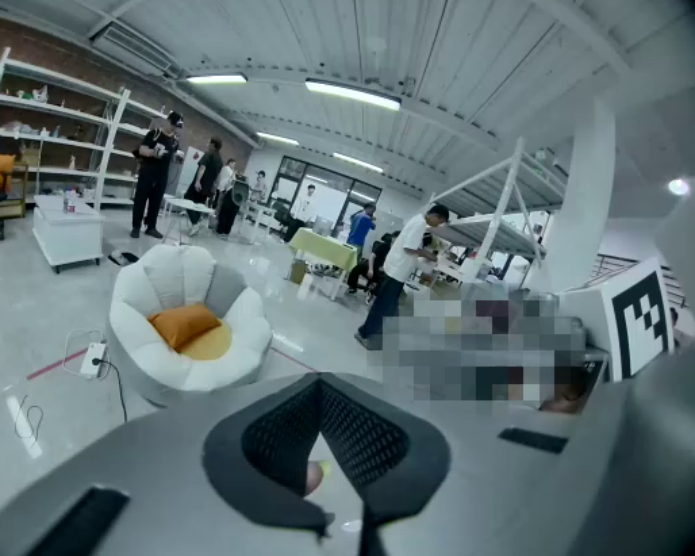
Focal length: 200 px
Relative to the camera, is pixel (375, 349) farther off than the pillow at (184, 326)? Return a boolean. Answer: true
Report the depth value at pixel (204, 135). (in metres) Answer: 3.66 metres
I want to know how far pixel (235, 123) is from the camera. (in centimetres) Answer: 422 centimetres
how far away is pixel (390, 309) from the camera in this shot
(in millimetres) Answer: 1963 millimetres
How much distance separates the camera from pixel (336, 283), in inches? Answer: 108 inches
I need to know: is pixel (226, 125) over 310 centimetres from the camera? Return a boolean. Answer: true
